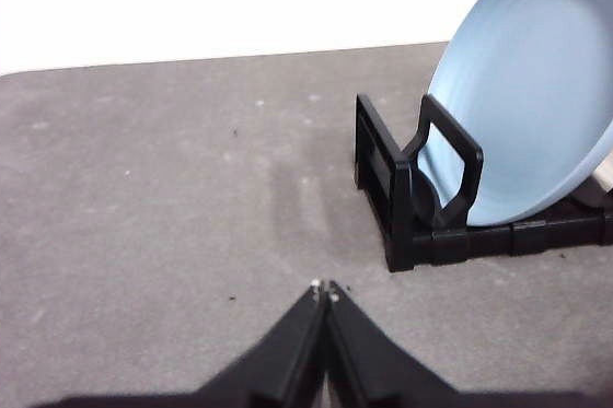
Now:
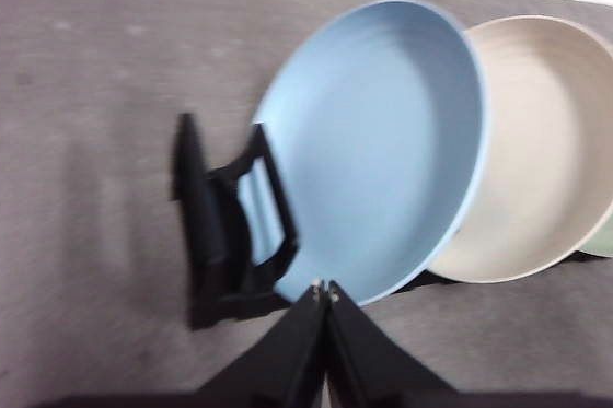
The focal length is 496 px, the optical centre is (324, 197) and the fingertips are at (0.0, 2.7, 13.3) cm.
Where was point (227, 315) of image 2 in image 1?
[422, 261]
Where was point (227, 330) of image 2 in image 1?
[424, 272]
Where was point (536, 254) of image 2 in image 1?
out of view
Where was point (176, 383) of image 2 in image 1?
[380, 309]
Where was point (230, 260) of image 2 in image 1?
[417, 217]
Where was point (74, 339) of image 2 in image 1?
[288, 276]
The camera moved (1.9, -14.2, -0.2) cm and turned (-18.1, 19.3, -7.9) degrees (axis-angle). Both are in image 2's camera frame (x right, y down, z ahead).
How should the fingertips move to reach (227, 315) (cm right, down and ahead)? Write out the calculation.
Match in image 1: (422, 261)
Lens distortion: small
With the camera's turn undone = (422, 261) rotated by (18.1, -19.3, 7.9) degrees = (254, 103)
Shift in y = 103 − 315 = -212 px
Pixels from centre = 103 − 197 = -94 px
Depth = (focal length × move down − pixels from centre × move ahead) ÷ shift = (496 × (-14.2) − (-94) × (-0.2)) ÷ (-212) = (-7043.2 − 18.8) ÷ (-212) = -7062 ÷ (-212) = 33.3 cm
Right of the camera = (x − centre x) × depth ÷ focal length = (227 − 324) × 33.3 ÷ 496 = -6.5 cm
Down from the camera = (y − centre y) × depth ÷ focal length = (315 − 197) × 33.3 ÷ 496 = 7.9 cm
Offset = (right, down, depth) − fingertips = (-6.5, 7.9, 33.3) − (0.0, 2.7, 13.3) = (-6.5, 5.2, 20.0) cm
Between the fingers? no
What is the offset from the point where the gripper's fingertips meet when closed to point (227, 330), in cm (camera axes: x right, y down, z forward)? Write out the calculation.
Match in image 1: (424, 272)
Lens distortion: small
With the camera's turn undone = (424, 272) rotated by (18.1, -19.3, 7.9) degrees = (254, 114)
Shift in y = 114 − 330 = -216 px
Pixels from centre = 114 − 197 = -83 px
Depth = (focal length × move down − pixels from centre × move ahead) ÷ shift = (496 × (-14.2) − (-83) × (-0.2)) ÷ (-216) = (-7043.2 − 16.6) ÷ (-216) = -7059.8 ÷ (-216) = 32.7 cm
Right of the camera = (x − centre x) × depth ÷ focal length = (227 − 324) × 32.7 ÷ 496 = -6.4 cm
Down from the camera = (y − centre y) × depth ÷ focal length = (330 − 197) × 32.7 ÷ 496 = 8.8 cm
Offset = (right, down, depth) − fingertips = (-6.4, 8.8, 32.7) − (0.0, 2.7, 13.3) = (-6.4, 6.1, 19.4) cm
Between the fingers? no
